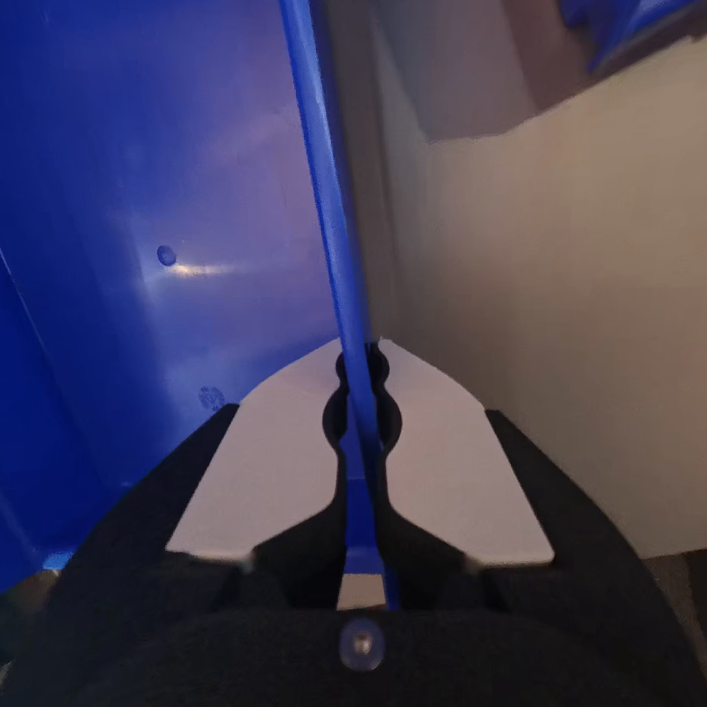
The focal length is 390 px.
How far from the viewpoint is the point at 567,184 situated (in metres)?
0.16

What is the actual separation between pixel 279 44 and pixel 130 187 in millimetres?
88

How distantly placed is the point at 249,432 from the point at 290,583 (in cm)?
3.2

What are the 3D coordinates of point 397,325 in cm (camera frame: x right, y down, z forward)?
(2.2, -1.2, 18.7)

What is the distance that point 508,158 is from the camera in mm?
159

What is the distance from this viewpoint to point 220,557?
6.2cm

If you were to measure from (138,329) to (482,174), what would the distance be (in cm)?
17.9

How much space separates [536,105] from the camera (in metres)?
0.15

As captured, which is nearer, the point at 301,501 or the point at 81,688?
the point at 81,688

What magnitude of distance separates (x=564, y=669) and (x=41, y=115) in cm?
25.5

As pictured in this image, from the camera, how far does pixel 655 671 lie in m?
0.05

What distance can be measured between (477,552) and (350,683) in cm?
2.8

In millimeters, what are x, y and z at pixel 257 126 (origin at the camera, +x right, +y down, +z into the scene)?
(-38, -91, 168)

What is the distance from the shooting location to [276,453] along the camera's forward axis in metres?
0.08

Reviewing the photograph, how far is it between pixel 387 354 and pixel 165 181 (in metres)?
0.14

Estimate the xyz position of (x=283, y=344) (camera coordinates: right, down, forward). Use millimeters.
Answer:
(-34, -3, 196)

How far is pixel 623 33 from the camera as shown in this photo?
104 millimetres

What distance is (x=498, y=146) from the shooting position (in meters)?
0.16

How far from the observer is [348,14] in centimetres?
15.4
